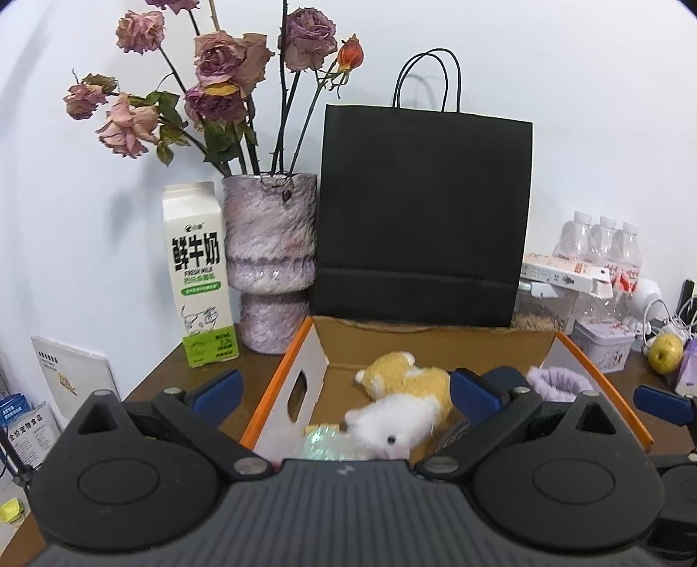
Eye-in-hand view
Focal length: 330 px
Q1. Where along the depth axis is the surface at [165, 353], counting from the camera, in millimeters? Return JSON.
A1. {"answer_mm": 607}

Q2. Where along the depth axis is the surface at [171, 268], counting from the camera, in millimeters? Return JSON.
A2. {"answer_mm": 345}

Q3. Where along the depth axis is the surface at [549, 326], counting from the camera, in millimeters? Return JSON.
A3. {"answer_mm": 390}

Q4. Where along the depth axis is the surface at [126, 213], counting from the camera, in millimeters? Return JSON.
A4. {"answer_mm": 514}

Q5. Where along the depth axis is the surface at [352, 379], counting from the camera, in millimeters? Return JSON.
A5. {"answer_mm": 384}

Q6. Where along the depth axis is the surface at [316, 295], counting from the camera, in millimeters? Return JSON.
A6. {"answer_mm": 408}

